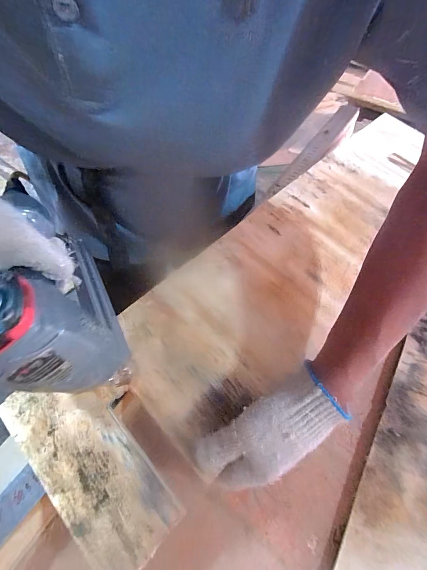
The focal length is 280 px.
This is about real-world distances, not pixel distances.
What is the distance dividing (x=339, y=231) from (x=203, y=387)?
0.283 metres

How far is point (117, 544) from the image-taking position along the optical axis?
243 mm

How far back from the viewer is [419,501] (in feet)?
0.904

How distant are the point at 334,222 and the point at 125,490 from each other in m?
0.406

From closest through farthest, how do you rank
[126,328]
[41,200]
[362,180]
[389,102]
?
[41,200] → [126,328] → [362,180] → [389,102]

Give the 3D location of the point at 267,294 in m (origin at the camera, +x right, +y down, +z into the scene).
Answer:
(0.069, 0.013, 0.352)

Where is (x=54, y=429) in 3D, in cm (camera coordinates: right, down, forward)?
(-15.6, 14.3, 28.7)

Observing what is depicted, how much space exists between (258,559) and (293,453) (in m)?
0.139

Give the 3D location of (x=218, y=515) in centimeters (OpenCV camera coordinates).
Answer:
(0.7, 24.5, 29.7)

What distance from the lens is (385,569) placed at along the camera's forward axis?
0.257 m

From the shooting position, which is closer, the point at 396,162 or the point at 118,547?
the point at 118,547

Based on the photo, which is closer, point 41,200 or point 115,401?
point 41,200

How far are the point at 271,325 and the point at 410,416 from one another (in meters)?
0.188

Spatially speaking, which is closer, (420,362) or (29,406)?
(29,406)

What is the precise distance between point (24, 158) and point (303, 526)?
420mm

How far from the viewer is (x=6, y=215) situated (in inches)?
8.52

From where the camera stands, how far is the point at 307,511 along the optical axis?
0.290m

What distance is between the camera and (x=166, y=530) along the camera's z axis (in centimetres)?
24.5

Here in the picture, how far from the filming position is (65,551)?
0.298 m

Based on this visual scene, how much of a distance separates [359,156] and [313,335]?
34.1 cm

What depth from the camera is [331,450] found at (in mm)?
316

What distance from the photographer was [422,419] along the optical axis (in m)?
0.310

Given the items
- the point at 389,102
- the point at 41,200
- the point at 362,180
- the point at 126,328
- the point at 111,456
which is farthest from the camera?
the point at 389,102
